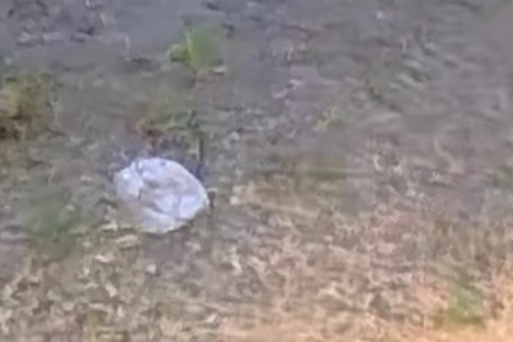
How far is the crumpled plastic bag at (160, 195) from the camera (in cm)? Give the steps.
Edges: (136, 158), (183, 227)
True size ~ 12.7 cm
Apparent size = sqrt((183 - 136)**2 + (227 - 158)**2) = 83 px
Focal length ~ 1050 px
Distance from the camera = focal length * true size / apparent size = 1050 * 12.7 / 83 = 160.7 cm
